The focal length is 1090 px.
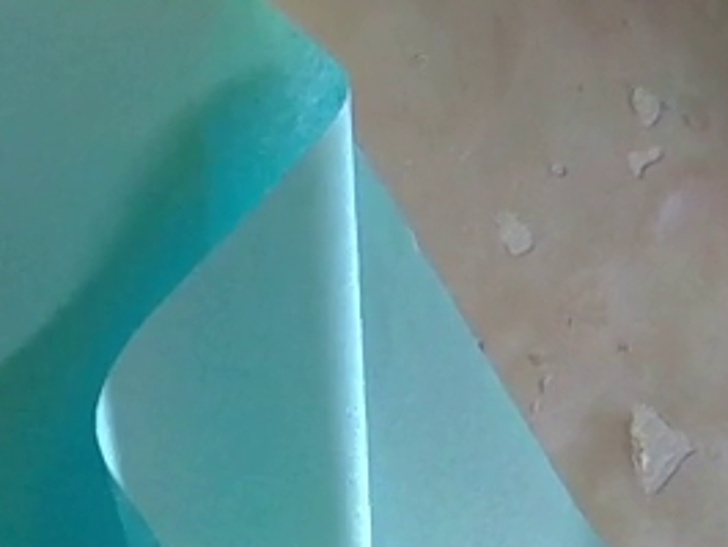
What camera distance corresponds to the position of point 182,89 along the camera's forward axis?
4.71 inches

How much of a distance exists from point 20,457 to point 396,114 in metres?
0.072

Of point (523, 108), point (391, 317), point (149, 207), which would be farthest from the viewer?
point (523, 108)

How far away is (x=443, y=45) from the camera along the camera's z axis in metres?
0.156

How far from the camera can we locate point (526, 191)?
0.536ft

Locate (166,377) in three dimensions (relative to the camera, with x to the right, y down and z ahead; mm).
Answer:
(-20, 10, 107)

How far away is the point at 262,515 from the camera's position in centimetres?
11.1

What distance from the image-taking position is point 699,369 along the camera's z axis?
188mm

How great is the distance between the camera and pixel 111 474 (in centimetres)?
10.0

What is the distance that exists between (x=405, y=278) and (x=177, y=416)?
43mm

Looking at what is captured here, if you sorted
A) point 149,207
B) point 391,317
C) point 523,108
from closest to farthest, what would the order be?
point 149,207
point 391,317
point 523,108

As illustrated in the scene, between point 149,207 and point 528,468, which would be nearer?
point 149,207

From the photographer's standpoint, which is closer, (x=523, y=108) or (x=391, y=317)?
(x=391, y=317)

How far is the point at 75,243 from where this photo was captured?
105 mm

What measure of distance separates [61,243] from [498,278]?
70 mm

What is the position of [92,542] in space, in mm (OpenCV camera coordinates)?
(-25, 25, 98)

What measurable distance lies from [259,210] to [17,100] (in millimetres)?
30

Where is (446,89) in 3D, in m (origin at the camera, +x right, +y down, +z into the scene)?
(0.011, -0.025, 0.155)

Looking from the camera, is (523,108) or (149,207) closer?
(149,207)

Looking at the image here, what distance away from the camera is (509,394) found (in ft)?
0.495

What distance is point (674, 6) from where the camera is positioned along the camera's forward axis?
0.207m

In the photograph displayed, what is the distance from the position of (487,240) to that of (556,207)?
0.061 feet
